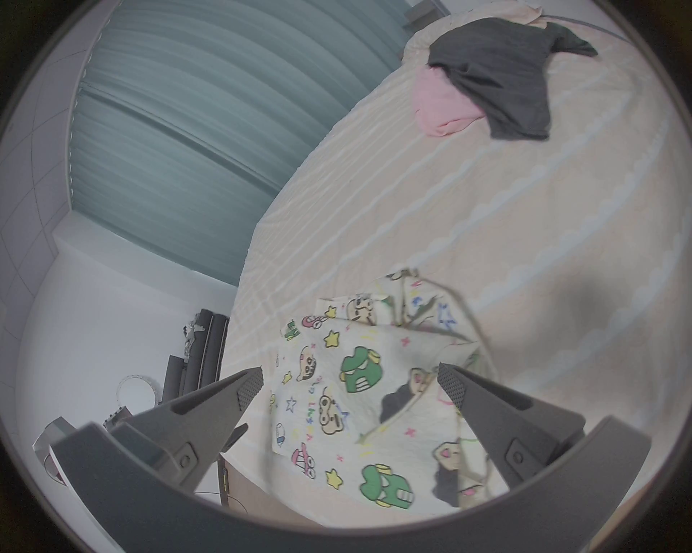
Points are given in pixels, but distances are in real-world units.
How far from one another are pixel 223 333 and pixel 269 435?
2.13 meters

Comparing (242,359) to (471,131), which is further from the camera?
(242,359)

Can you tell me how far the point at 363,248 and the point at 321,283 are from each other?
102 mm

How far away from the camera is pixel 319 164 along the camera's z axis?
0.69m

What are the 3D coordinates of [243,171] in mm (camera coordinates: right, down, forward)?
(-797, -822, 1227)

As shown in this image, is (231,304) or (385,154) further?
(231,304)

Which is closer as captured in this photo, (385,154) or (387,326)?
(387,326)

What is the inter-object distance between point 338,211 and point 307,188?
0.35 metres

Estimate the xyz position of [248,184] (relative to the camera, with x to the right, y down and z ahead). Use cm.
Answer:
(-78.0, -75.3, 131.3)

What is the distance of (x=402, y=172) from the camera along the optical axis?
0.926 feet

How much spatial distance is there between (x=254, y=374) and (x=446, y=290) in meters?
0.17

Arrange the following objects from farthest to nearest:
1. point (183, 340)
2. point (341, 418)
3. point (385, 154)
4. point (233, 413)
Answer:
point (183, 340) → point (385, 154) → point (341, 418) → point (233, 413)

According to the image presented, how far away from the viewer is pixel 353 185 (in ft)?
1.29

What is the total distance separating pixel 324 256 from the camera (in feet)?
1.18

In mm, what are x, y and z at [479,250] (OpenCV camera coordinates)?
(129, -26, 155)

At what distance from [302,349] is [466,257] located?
0.23 m

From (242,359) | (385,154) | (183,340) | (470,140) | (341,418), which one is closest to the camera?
(341,418)

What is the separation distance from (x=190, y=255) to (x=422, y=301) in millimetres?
2432

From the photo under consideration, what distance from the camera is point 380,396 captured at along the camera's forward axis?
0.14 metres

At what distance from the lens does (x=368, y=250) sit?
0.895 ft

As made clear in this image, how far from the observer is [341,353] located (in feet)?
0.64

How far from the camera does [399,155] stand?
0.31 meters

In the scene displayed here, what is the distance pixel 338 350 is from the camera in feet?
0.65
